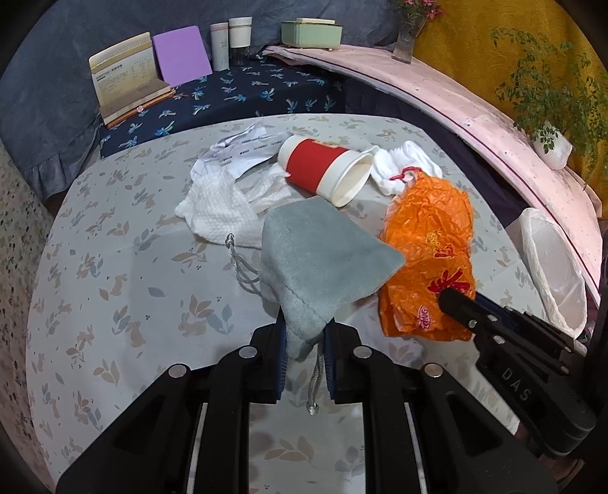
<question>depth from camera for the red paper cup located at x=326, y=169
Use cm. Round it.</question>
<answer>21 cm</answer>
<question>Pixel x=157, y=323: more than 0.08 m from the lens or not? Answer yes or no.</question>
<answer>Yes</answer>
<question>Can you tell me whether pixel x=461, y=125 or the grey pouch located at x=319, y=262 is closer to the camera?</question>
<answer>The grey pouch located at x=319, y=262</answer>
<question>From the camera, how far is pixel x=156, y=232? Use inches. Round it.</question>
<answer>8 in</answer>
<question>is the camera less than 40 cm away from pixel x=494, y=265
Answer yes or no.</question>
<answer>Yes</answer>
